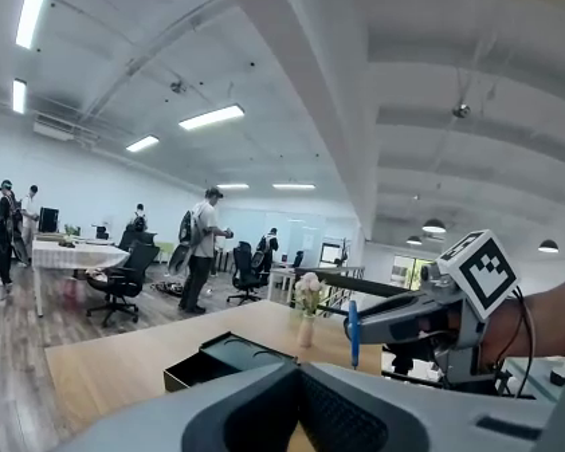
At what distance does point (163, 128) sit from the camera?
14.502ft

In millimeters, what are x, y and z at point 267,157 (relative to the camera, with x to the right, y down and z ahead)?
(-400, -1864, 5516)

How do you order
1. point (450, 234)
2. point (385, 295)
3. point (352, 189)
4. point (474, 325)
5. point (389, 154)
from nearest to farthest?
point (474, 325) → point (385, 295) → point (352, 189) → point (389, 154) → point (450, 234)

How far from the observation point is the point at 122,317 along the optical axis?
191.8cm

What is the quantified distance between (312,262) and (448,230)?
4.456 metres

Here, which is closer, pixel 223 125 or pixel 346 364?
pixel 346 364

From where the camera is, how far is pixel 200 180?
6.410 metres

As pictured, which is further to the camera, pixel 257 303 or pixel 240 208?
pixel 240 208

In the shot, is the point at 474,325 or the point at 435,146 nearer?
the point at 474,325

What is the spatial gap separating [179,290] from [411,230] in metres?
5.970

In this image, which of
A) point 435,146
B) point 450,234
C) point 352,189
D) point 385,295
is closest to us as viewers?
point 385,295

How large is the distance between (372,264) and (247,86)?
4916 mm

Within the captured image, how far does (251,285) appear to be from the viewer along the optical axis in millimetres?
3287

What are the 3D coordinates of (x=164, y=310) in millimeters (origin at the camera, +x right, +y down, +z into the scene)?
(-1652, 1106, 2419)

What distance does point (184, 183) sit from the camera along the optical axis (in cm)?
608.7

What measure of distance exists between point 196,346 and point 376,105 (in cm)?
386.0

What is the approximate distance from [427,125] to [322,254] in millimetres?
3720

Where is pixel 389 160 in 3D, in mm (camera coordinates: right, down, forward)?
(2412, -1578, 4324)

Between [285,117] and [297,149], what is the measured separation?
3.772 ft

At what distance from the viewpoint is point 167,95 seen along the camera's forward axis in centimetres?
332.9

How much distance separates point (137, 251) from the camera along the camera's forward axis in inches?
90.70

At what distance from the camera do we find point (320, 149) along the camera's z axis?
4.721 metres

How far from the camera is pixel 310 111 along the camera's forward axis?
4.707 ft
